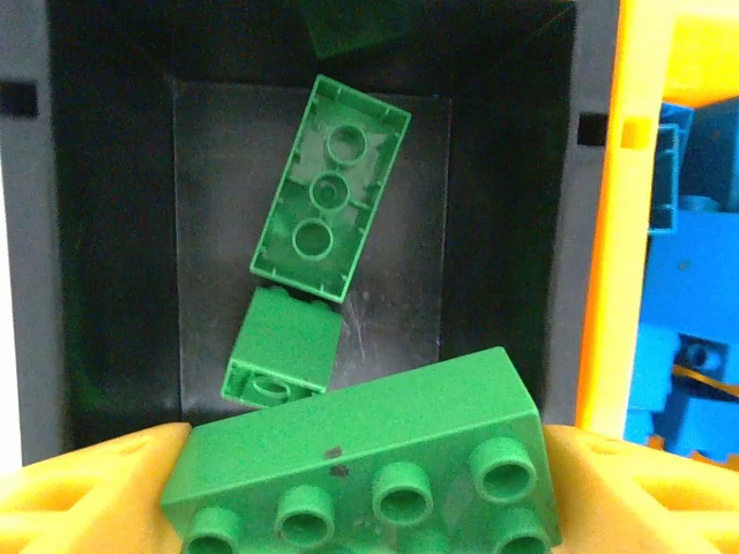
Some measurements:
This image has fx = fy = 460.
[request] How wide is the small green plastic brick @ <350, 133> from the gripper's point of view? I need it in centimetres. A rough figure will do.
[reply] Probably around 3 centimetres.
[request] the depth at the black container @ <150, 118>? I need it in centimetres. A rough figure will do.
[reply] It's 13 centimetres away.
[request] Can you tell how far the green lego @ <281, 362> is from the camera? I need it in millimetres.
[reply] The depth is 140 millimetres.
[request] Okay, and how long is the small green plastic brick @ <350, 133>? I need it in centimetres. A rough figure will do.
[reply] My estimate is 6 centimetres.
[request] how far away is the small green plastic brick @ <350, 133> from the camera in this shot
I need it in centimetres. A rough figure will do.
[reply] It's about 15 centimetres away.
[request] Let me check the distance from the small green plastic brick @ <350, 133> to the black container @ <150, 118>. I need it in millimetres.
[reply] About 60 millimetres apart.
